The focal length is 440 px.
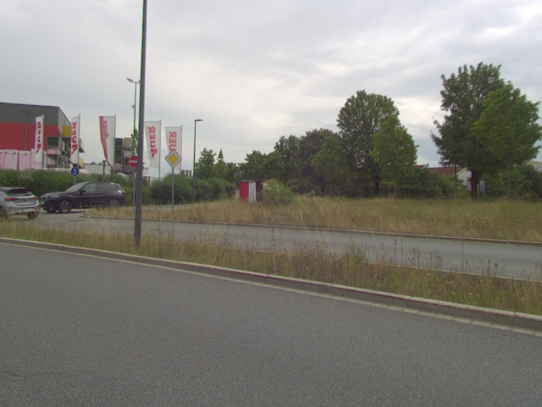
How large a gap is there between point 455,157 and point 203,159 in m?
23.2

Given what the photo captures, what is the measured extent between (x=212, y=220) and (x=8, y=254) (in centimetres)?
833

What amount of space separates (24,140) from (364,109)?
42066 mm

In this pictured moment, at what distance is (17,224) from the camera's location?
12.8m

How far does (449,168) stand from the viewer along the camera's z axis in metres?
38.6

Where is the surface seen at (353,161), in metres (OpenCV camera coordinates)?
(9.85, -4.92, 53.49)

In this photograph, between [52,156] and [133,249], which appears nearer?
[133,249]

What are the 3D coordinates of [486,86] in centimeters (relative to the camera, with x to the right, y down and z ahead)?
(1793, -956, 3754)

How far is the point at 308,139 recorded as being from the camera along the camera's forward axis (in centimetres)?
6546

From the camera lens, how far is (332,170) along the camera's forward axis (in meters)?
49.6

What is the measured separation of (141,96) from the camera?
9712 millimetres

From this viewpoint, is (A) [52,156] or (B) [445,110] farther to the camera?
(A) [52,156]

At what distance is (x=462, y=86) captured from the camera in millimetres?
38108

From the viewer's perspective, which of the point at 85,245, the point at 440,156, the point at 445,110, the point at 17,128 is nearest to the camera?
the point at 85,245

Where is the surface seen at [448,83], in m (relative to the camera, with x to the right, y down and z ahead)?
(15.20, -10.02, 38.39)

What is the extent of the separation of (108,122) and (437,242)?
99.9ft

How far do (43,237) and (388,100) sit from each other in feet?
158

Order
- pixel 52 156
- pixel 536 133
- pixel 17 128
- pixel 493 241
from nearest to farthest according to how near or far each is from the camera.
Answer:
pixel 493 241 < pixel 536 133 < pixel 52 156 < pixel 17 128

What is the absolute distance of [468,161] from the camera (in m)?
36.4

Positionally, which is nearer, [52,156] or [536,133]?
[536,133]

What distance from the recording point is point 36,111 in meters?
53.6

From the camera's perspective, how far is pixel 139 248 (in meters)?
9.12

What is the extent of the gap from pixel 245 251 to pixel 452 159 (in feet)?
107
